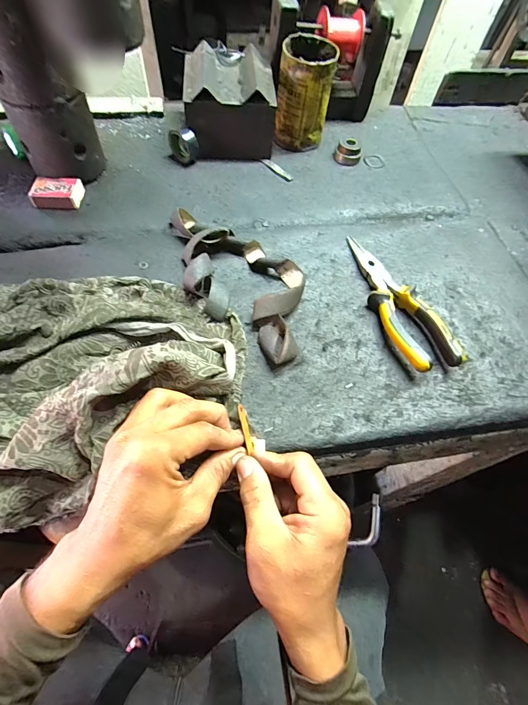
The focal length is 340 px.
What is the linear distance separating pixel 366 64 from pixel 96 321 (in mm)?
537

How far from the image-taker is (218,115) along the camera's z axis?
44.2 centimetres

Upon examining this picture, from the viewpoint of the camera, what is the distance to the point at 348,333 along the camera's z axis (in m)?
0.37

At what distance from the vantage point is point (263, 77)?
1.479ft

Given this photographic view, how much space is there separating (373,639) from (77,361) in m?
0.56

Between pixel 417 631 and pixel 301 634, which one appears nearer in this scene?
pixel 301 634

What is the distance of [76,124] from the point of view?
393 millimetres

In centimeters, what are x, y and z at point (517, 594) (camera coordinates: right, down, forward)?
(84.9, 80.7, 112.7)

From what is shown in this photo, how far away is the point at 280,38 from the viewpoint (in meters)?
0.45

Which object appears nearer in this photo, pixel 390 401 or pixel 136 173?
pixel 390 401

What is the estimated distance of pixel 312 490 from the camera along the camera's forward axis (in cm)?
23.9

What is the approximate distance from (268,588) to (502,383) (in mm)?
291

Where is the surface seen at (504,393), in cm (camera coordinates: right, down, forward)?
(23.7, 4.0, 33.2)

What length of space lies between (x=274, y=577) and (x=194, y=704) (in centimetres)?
34.1

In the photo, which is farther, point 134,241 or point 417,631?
point 417,631

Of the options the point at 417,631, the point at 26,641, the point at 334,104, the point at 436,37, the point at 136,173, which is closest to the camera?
the point at 26,641

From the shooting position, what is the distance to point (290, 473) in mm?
256

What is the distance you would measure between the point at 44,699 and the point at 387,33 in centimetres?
97.1

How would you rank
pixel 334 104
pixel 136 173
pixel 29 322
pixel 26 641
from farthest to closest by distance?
pixel 334 104 > pixel 136 173 > pixel 29 322 > pixel 26 641

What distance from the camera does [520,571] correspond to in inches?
43.40

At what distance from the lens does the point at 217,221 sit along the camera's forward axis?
43.0 centimetres

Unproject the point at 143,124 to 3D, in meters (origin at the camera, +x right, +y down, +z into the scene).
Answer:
(-0.186, -0.350, 0.518)

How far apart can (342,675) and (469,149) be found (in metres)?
0.72
